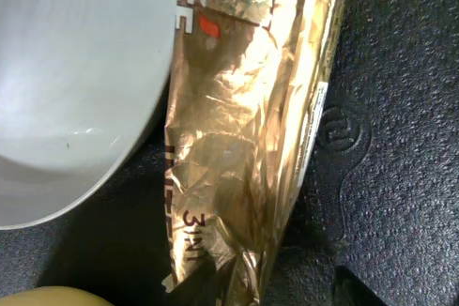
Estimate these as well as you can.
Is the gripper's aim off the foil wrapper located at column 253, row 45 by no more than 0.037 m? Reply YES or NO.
NO
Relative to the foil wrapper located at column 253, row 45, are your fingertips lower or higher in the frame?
lower
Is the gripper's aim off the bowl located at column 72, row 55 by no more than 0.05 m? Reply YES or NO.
NO
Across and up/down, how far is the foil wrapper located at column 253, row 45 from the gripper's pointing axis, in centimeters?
left 0.5 cm, up 6.7 cm
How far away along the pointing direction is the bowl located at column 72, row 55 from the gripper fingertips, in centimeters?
about 4.9 cm
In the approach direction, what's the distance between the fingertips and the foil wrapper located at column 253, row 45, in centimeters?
about 1.6 cm
